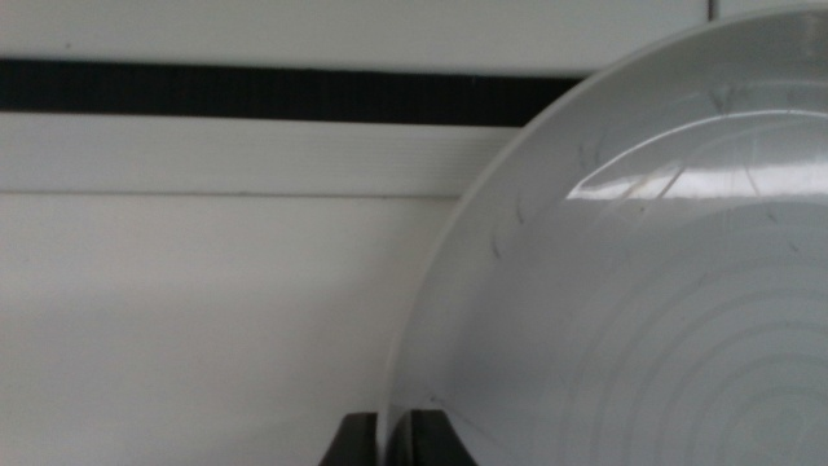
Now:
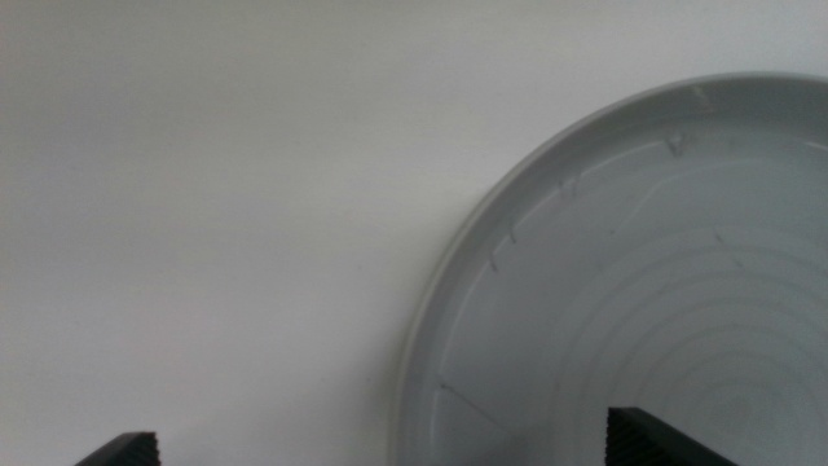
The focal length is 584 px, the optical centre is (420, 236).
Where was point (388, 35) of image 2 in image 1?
out of view
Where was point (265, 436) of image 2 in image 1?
out of view
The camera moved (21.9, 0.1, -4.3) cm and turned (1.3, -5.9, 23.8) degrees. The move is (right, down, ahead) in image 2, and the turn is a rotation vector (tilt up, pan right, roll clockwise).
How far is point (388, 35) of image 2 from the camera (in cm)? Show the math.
Same point in image 1: out of view, so can't triangulate
Depth by eye ≈ 15.0 cm
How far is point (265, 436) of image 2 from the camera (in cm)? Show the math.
Same point in image 1: out of view, so can't triangulate
Depth by eye ≈ 15.9 cm
